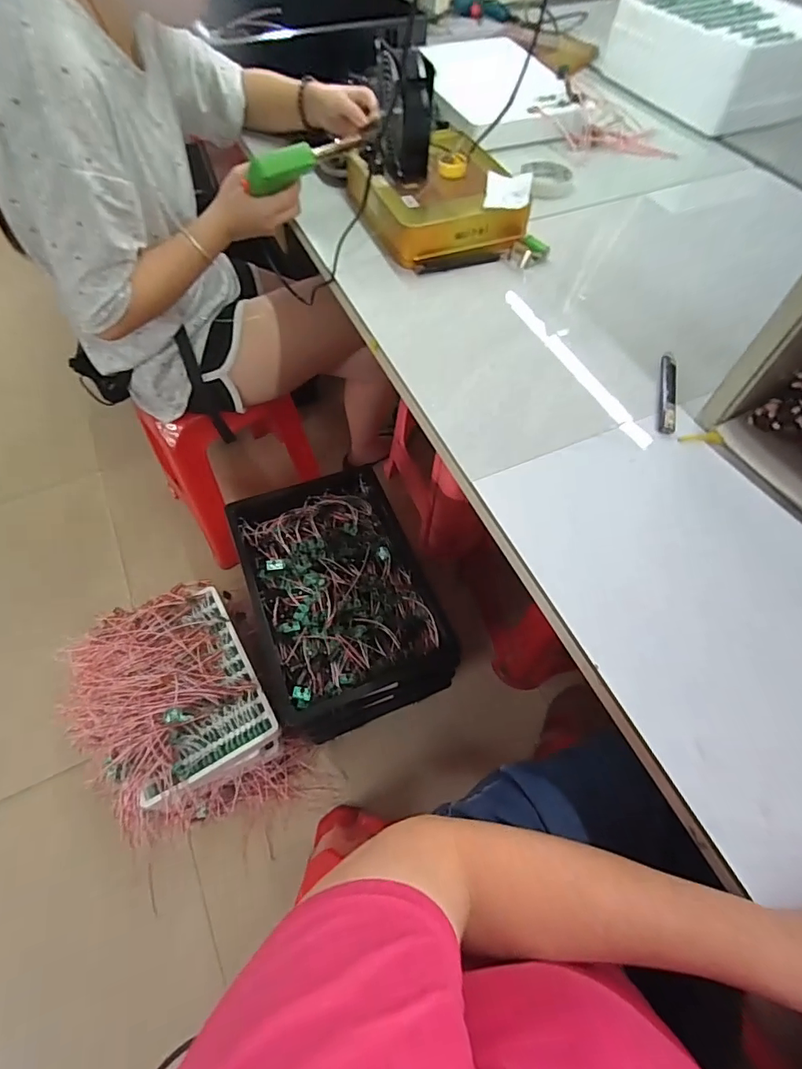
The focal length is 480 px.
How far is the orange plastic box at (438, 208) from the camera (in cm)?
68.8
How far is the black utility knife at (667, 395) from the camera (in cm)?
54.2
